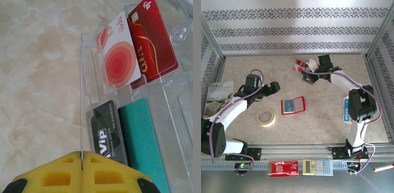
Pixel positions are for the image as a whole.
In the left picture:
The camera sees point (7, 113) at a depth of 21.4 centimetres.
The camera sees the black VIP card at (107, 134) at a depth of 18.7 centimetres.
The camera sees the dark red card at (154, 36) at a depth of 17.8 centimetres.
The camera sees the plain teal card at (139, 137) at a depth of 16.5 centimetres.
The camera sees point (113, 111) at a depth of 18.2 centimetres.
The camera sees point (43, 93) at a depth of 22.9 centimetres.
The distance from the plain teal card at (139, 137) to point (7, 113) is 16.4 centimetres.
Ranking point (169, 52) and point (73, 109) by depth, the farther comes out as point (73, 109).
